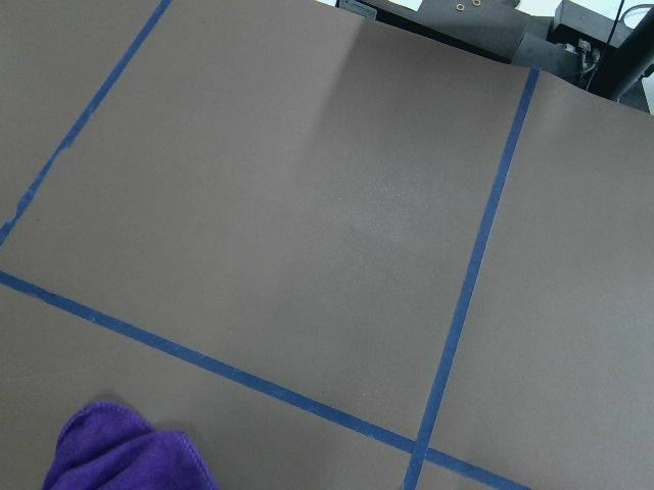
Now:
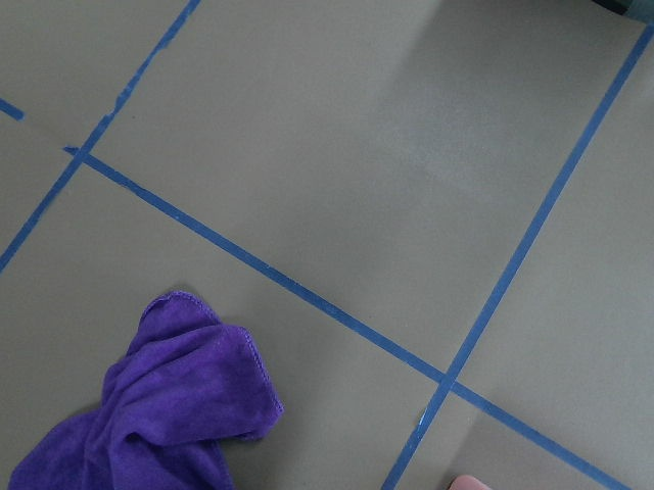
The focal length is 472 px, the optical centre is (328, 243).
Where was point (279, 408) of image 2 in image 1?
out of view
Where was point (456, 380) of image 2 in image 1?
[428, 446]
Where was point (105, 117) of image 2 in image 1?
[6, 225]
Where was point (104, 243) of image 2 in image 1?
[10, 362]
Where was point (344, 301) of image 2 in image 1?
[292, 380]
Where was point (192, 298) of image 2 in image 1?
[118, 408]
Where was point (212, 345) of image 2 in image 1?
[144, 459]
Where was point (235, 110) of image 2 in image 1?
[149, 197]
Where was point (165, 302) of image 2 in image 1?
[85, 418]
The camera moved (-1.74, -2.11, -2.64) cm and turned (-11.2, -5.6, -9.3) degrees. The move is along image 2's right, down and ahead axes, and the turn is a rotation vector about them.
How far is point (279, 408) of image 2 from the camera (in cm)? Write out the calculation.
In image 1: out of view, so can't triangulate
Estimated depth ≈ 39.8 cm
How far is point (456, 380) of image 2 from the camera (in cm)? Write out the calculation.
In image 1: (428, 446)
Lens distortion: small
Corrected for the turn = (428, 446) rotated by (11.2, 5.6, 9.3) degrees = (443, 364)
Parallax in y = 364 - 380 = -16 px
Pixels from centre = 364 - 243 = 121 px
Depth = (focal length * move down - pixels from centre * move ahead) / parallax = (472 * (-2.11) - 121 * (-2.64)) / (-16) = (-995.92 - (-319.44)) / (-16) = -676.48 / (-16) = 42.3 cm
